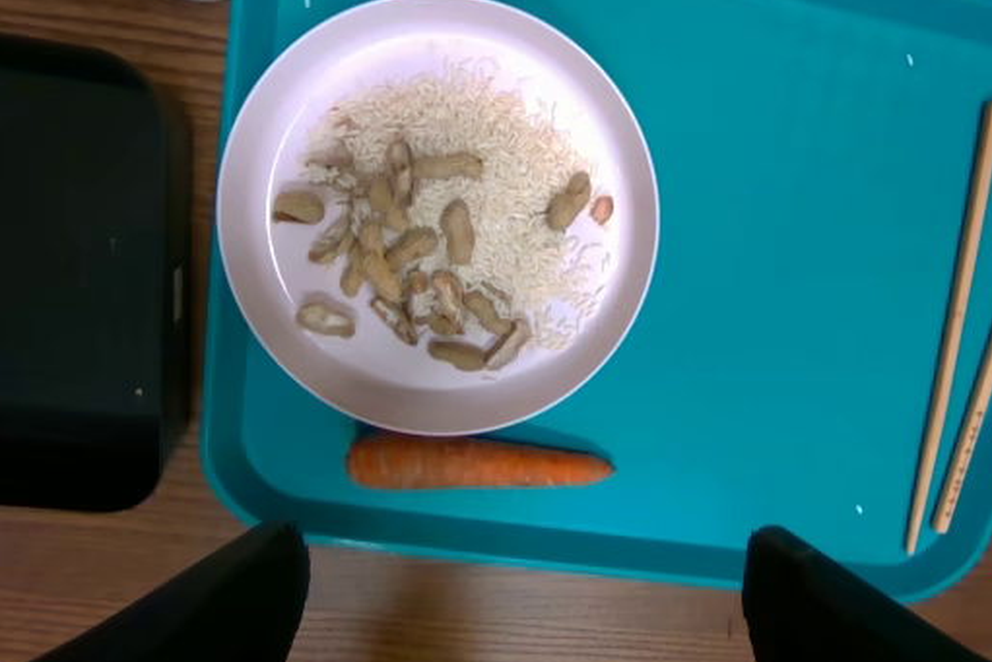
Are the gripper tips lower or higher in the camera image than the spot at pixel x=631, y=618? higher
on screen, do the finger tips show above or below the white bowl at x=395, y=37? below
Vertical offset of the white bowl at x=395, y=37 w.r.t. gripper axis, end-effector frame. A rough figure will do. up: 7 centimeters
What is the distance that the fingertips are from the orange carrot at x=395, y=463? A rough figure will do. 20 centimeters
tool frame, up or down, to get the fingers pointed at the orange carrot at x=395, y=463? down
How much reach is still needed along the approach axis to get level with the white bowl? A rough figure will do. 21 centimeters
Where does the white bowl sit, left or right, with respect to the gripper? left
